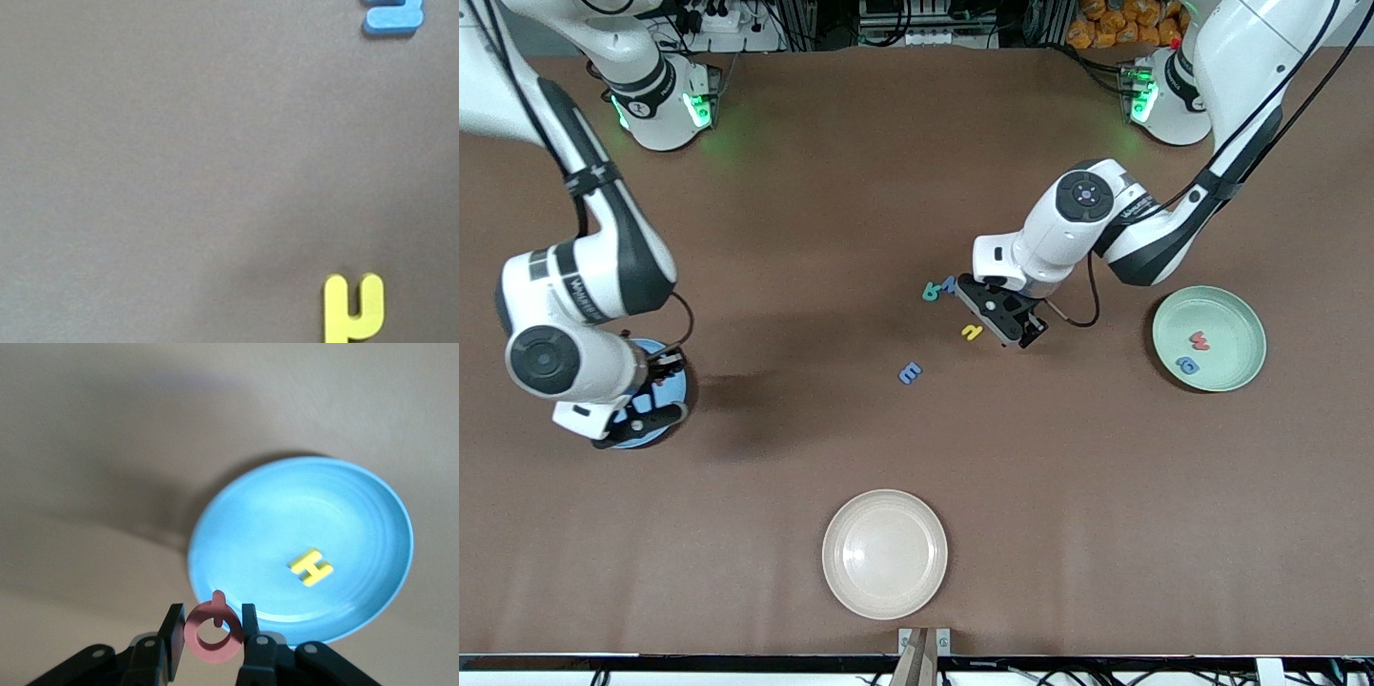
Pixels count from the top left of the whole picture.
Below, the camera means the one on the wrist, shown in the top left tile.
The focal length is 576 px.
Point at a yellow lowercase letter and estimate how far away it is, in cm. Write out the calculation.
Pixel: (336, 324)
Opposite edges: (323, 318), (384, 318)
Apparent size = 384 - 323 = 61 px
Real size ≈ 2.4 cm
Distance from the camera = focal length × real size / apparent size = 576 × 2.4 / 61 = 22.7 cm
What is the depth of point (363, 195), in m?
0.237
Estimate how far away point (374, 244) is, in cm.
23.5
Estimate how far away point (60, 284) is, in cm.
22.4
